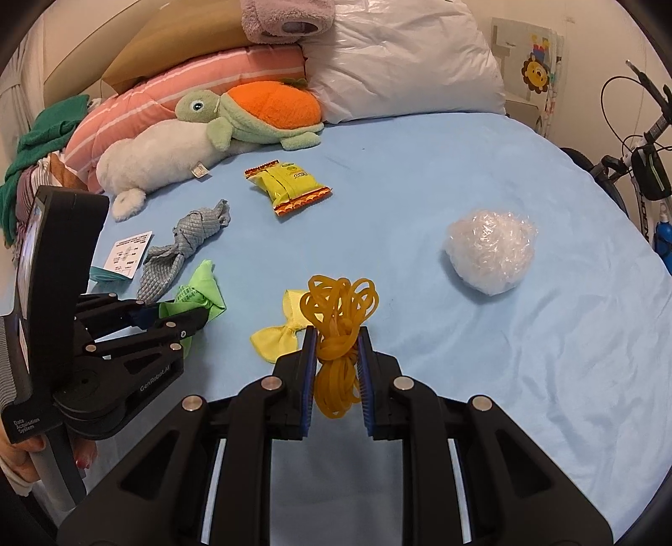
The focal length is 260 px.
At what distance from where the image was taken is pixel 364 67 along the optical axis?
341 millimetres

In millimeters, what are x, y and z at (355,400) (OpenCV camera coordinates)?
(9, 62, 112)

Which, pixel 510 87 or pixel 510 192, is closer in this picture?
pixel 510 192

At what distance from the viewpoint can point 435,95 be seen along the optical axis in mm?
393

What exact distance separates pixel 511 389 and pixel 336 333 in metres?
0.131

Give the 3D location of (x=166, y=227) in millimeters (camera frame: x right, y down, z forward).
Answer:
(-216, -54, 275)

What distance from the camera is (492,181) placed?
27.8 cm

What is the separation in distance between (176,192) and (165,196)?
2.4cm

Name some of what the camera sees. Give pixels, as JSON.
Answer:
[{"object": "rubber bands", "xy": [338, 319]}]

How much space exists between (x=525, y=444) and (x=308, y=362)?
81mm

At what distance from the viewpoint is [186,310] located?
17.1 cm

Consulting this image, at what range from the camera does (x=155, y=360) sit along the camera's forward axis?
9.9cm

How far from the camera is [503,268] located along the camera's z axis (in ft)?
0.509

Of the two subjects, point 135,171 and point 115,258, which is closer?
point 115,258

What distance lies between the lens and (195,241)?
0.233 m

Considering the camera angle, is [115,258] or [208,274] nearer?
[208,274]

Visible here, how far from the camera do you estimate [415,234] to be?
0.751ft

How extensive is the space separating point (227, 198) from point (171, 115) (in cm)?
27.3
